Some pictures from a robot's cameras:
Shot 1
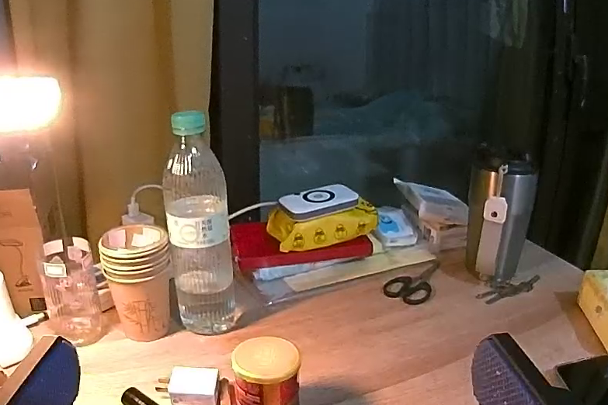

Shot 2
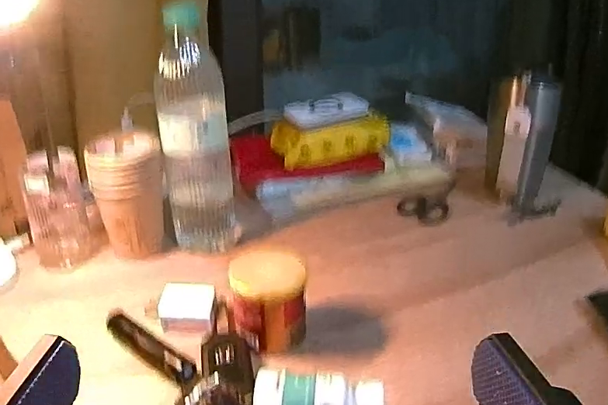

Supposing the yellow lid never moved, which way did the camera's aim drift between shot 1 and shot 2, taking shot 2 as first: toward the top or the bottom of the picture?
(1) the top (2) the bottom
1
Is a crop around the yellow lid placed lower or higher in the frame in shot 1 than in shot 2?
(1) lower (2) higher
1
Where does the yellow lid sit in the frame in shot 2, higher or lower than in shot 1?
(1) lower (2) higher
2
